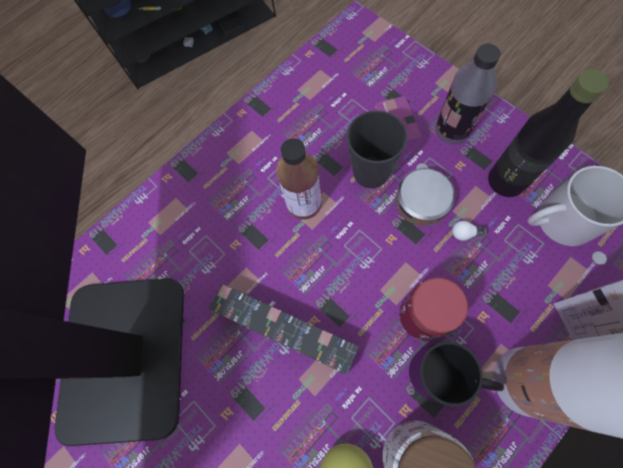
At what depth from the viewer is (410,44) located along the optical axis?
2.417 feet

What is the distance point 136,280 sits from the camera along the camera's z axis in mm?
615

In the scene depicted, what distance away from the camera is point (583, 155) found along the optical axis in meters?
0.643

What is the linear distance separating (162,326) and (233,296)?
0.120 metres

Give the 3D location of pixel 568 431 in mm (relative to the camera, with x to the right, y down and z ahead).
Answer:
(781, 598, 1218)

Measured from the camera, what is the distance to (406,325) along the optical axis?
1.781ft

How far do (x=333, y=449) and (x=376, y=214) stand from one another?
0.335 m

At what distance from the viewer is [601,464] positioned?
3.267 feet

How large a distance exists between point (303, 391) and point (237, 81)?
1594 mm

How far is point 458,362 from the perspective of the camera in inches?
21.48

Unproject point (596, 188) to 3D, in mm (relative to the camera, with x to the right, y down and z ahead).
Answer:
(413, -66, 581)

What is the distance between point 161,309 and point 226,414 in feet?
0.577

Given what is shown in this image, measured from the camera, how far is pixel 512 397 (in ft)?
1.633

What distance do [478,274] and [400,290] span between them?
0.385 feet

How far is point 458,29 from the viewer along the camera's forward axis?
72.69 inches

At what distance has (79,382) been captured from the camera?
57.1 centimetres

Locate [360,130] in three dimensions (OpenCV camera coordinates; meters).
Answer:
(0.072, -0.152, 0.596)

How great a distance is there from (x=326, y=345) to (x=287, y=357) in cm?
7.3
